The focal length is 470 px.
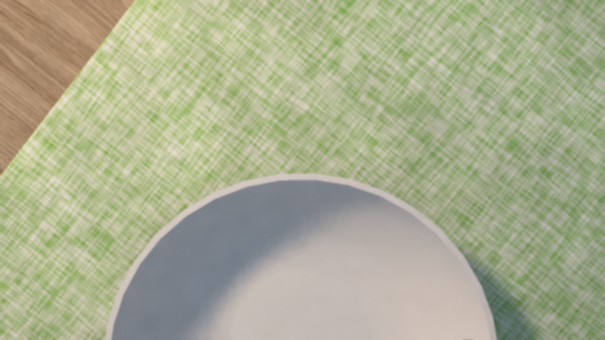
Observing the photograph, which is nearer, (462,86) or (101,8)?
(462,86)

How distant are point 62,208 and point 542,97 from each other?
278mm

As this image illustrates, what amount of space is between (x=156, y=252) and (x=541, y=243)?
0.211 metres

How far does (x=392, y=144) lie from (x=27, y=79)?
84.1 cm

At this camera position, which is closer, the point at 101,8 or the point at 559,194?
the point at 559,194

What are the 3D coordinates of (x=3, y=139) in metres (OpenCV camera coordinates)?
(-0.561, -0.058, 0.877)

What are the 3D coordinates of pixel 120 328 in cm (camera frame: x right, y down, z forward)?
(-9.0, 7.8, 23.1)

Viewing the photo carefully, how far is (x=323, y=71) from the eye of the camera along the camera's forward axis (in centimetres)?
26.2

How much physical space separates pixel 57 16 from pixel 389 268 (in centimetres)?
85.8

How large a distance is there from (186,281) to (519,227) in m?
0.189

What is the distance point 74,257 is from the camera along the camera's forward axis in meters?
0.268

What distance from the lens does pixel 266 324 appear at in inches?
10.45

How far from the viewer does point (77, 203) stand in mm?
266

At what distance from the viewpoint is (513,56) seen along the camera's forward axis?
0.857 ft

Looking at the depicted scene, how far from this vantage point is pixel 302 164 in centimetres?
26.5

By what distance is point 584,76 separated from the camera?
0.859ft

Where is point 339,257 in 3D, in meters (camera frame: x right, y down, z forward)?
(0.021, 0.049, 0.263)

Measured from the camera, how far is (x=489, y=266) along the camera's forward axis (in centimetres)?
26.7

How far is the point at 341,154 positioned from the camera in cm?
26.4

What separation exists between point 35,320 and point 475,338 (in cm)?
24.4
